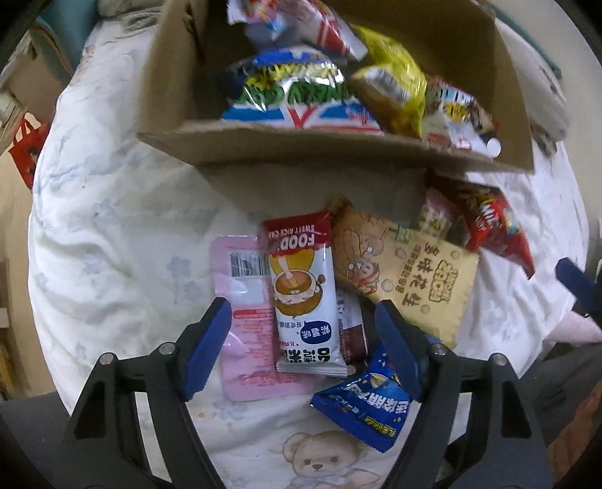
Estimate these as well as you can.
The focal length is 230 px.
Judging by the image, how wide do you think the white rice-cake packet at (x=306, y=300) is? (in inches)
1.4 inches.
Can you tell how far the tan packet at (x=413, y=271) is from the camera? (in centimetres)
12.4 centimetres.
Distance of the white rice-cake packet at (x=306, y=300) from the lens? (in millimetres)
125 millimetres.
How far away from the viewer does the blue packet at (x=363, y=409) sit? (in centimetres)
11.6 centimetres.
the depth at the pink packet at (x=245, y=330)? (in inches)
5.2 inches.
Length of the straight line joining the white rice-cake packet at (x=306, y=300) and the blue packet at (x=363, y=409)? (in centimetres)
8.4 centimetres.
